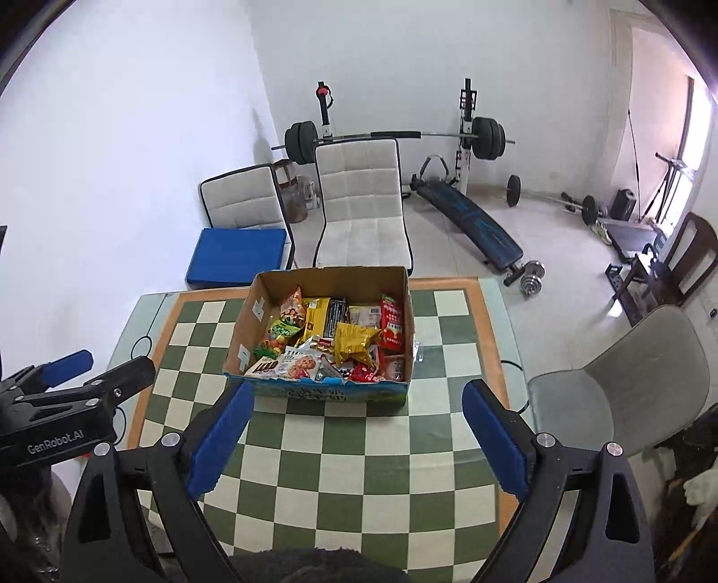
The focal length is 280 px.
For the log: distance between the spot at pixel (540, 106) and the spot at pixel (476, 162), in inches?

Approximately 30.4 inches

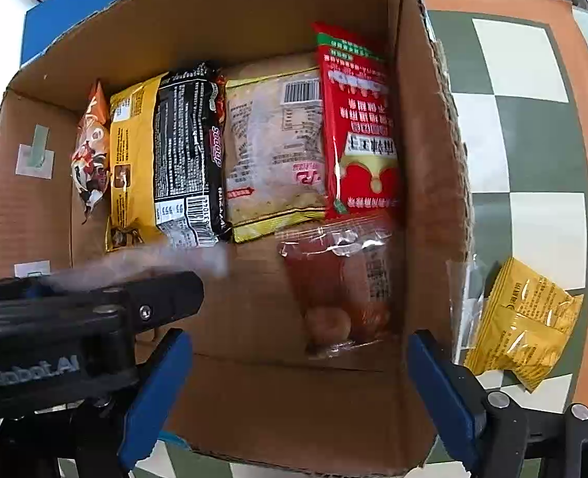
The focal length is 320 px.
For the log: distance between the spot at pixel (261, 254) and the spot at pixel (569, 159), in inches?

Approximately 9.5 inches

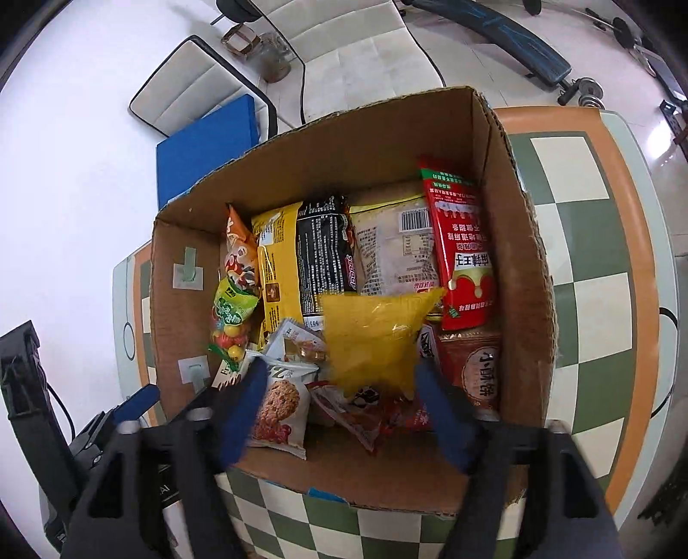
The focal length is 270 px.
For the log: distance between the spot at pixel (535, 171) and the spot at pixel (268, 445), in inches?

Approximately 13.9 inches

